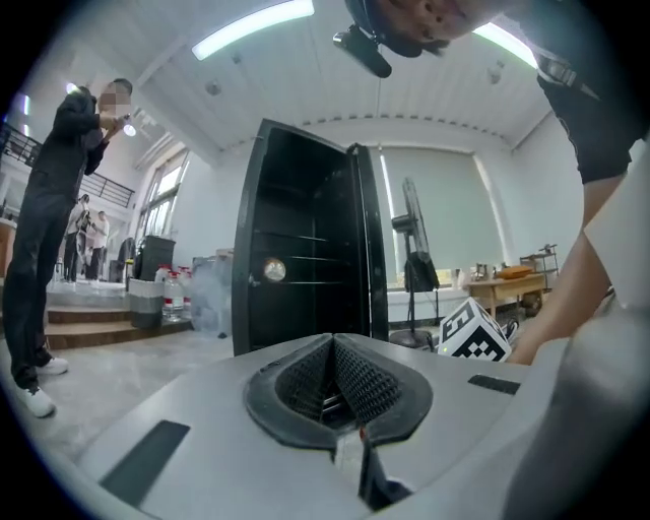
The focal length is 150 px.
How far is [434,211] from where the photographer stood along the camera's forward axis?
1881 mm

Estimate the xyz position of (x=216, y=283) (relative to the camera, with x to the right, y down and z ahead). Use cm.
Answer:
(-110.0, 24.4, 131.0)

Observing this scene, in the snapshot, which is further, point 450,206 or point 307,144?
point 450,206

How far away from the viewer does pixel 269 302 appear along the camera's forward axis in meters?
0.597

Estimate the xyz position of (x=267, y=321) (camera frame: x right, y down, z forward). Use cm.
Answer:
(-24.9, 25.6, 57.9)

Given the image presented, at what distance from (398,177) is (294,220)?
2.048m

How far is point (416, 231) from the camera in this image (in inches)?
50.68

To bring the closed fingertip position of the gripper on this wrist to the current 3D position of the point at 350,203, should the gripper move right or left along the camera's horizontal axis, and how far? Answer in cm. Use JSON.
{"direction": "right", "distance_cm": 7.0}

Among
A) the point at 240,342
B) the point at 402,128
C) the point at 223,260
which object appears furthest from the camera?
the point at 402,128

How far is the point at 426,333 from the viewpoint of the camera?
3.789ft

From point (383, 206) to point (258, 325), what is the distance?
2016mm

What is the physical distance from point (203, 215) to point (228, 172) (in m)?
0.885

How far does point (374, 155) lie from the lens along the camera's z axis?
2.069 meters

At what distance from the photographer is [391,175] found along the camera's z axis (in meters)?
2.011

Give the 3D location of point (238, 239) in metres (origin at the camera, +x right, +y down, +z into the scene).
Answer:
(-0.196, -0.044, 0.304)

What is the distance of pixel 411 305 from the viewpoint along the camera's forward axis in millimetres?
1321

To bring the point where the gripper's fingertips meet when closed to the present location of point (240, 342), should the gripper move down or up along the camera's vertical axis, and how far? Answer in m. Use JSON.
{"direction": "down", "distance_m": 0.120}

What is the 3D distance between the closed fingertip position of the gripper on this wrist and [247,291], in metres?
0.256

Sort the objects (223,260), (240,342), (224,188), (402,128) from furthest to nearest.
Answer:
(224,188) > (402,128) > (223,260) > (240,342)

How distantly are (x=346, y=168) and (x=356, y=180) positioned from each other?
0.081m

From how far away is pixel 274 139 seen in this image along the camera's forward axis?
16.93 inches

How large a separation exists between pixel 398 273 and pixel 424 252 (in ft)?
1.902

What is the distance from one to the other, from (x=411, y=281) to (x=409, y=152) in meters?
2.089

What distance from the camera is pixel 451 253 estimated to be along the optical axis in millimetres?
1782

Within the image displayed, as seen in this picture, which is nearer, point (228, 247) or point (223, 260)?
point (223, 260)

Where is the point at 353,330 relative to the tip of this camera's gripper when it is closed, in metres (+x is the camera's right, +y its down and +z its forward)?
(0.074, 0.177, 0.354)

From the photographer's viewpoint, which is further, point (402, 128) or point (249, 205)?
point (402, 128)
